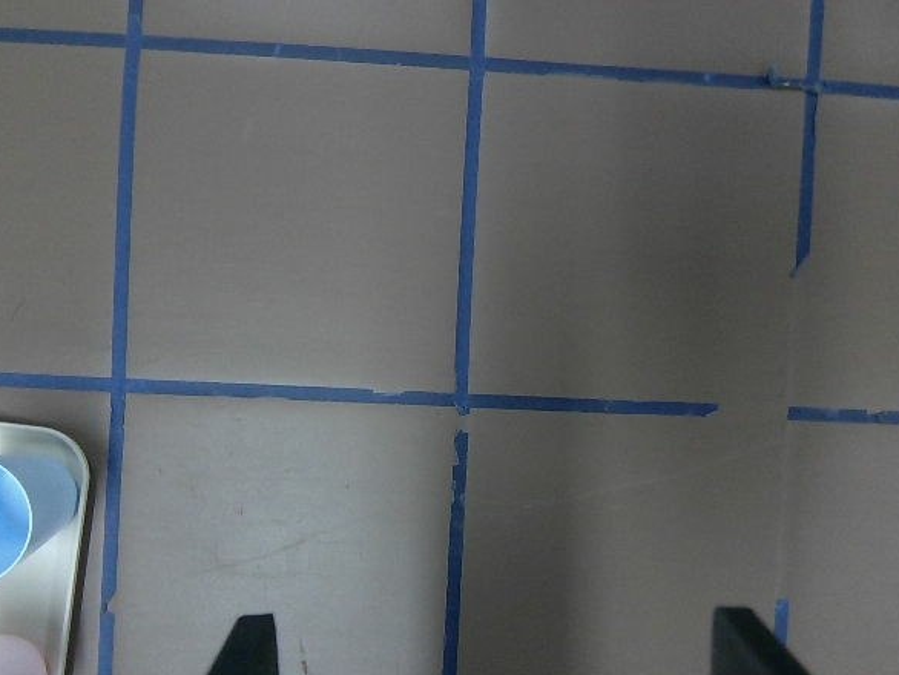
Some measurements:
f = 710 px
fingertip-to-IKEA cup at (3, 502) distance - 444 millimetres.
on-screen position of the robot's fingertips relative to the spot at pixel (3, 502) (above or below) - Below.
